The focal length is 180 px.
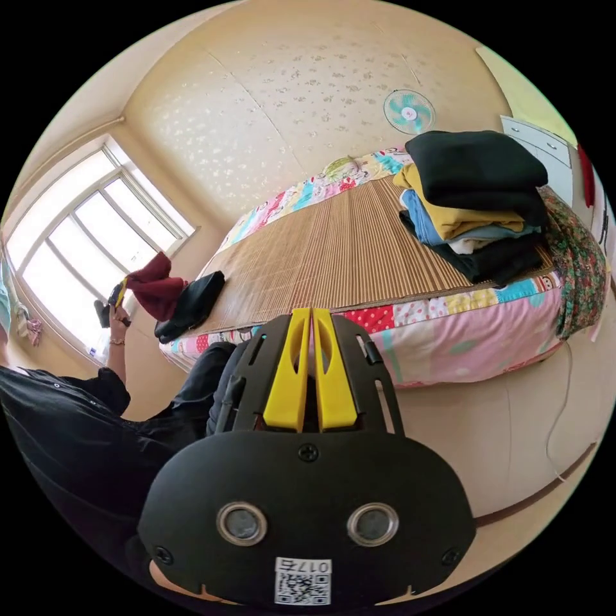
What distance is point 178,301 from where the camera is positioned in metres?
0.98

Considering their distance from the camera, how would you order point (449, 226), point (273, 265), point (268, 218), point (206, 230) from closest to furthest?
point (449, 226) → point (273, 265) → point (268, 218) → point (206, 230)

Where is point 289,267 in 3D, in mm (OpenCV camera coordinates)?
(-72, -198, 740)

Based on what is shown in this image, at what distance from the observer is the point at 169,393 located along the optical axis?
1466mm

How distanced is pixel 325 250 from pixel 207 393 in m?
0.66

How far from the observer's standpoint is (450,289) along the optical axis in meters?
0.34

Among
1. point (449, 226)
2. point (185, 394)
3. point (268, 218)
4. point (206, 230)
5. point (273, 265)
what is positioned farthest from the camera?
point (206, 230)

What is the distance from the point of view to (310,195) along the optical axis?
4.294 feet

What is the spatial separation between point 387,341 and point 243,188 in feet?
7.85

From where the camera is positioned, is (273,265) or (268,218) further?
(268,218)

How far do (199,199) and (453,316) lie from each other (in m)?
2.98

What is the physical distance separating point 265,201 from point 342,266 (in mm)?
1983

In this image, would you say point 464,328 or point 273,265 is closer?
point 464,328

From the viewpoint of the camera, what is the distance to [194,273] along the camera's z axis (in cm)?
196.8

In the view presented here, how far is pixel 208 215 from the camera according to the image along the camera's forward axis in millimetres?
2185

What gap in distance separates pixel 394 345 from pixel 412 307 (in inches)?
3.91

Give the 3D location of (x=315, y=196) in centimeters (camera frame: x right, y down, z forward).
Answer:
(6.7, -92.7, 123.7)

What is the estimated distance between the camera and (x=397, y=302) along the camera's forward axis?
15.57 inches

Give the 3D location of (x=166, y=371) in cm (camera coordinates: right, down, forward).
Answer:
(-149.0, 61.0, 150.4)

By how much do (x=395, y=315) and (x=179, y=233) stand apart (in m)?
2.78

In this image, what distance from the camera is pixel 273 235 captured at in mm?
1100

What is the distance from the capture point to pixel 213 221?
224.2 centimetres

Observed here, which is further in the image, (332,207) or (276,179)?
(276,179)
